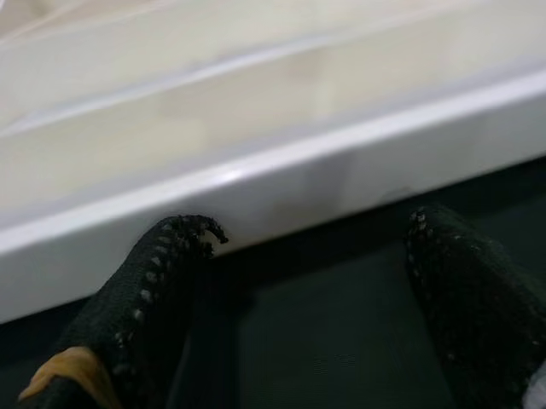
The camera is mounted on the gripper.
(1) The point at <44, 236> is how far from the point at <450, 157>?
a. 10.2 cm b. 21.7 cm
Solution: a.
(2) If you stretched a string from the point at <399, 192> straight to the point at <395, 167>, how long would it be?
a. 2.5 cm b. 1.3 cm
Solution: b.
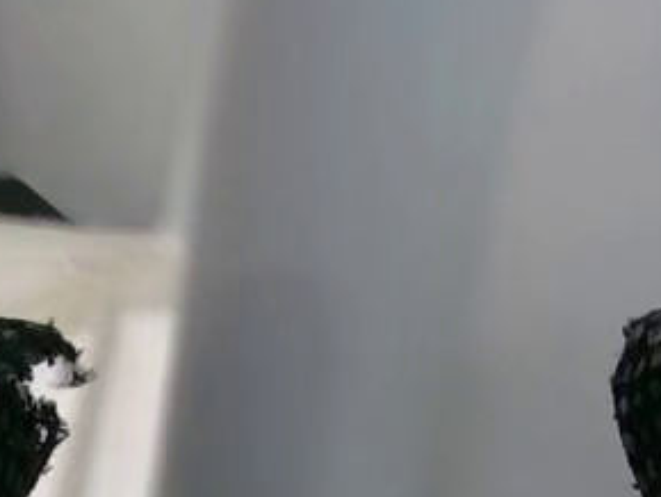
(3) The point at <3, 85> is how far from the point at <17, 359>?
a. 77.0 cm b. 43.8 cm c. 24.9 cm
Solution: a.
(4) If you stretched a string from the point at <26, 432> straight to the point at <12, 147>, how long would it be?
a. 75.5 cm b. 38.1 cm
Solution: a.
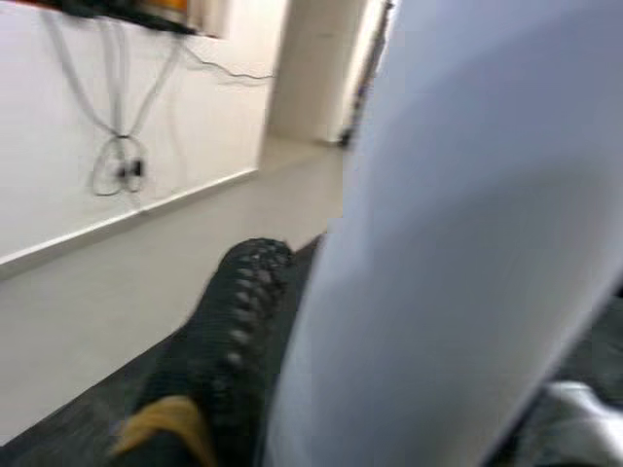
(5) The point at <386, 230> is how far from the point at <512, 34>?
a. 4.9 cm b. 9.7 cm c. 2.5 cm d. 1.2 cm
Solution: c.
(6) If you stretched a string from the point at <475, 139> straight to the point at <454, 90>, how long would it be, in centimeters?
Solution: 0.6 cm
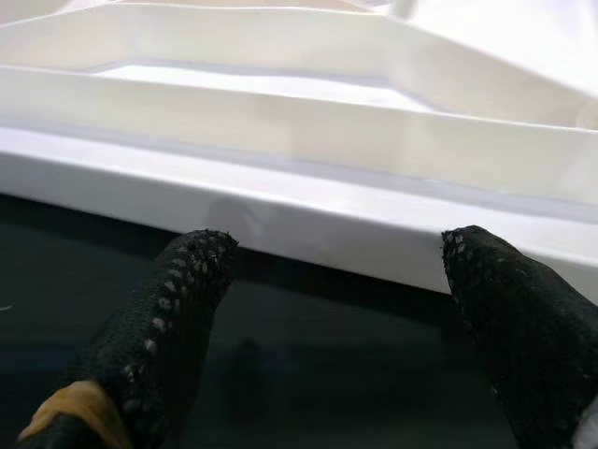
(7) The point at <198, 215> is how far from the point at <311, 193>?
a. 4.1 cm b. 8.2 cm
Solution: a.
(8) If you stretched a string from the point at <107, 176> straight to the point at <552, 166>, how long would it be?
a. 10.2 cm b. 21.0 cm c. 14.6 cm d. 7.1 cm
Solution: c.
